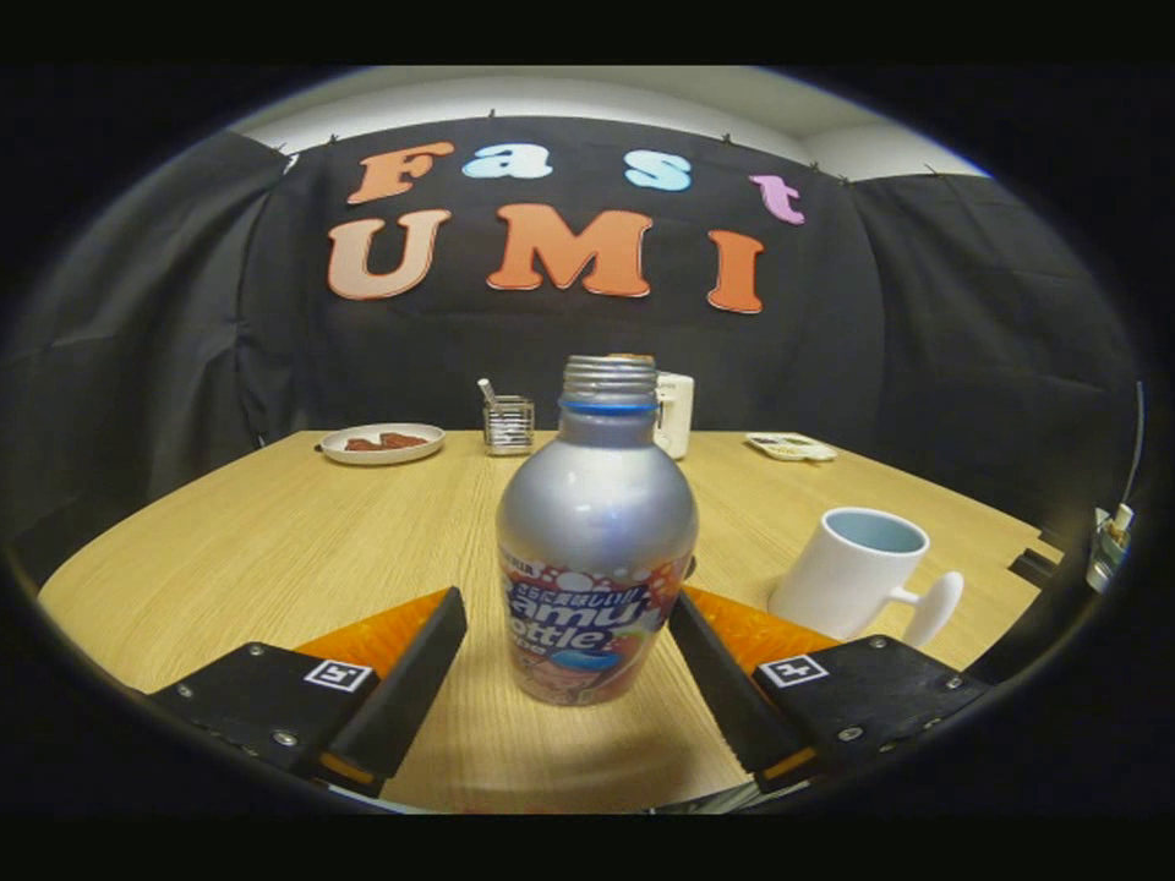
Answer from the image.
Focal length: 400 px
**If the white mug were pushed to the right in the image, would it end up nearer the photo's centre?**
no

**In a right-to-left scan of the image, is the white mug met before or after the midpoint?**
before

